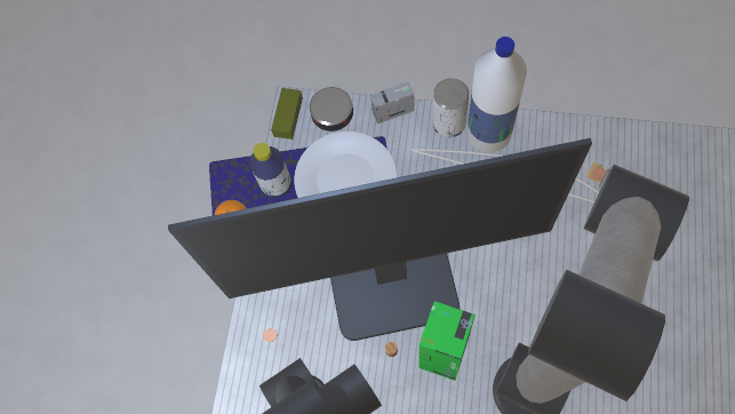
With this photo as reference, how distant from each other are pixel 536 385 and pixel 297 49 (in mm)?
1547

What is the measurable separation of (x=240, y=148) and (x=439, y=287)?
3.288ft

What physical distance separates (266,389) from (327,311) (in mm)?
259

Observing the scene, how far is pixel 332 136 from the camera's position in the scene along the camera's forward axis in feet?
5.04

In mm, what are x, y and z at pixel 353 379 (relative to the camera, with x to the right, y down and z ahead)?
(-19, 233, 1067)

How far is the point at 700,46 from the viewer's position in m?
2.27

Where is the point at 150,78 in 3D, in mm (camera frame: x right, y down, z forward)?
(-645, -382, 2338)

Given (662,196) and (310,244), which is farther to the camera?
(310,244)

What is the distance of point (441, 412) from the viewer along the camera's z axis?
4.434ft

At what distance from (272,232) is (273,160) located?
0.36m

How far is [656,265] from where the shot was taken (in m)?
1.42

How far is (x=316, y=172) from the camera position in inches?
59.88

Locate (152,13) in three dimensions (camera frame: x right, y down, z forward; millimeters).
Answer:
(-662, -597, 2423)

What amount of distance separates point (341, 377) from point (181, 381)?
1049 mm

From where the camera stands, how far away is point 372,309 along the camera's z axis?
1.41 meters

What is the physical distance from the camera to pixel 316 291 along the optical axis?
1443 millimetres

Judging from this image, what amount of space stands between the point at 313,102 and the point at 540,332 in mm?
917

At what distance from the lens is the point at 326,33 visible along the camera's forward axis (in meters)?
2.36

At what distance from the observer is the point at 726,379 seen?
134.2 centimetres
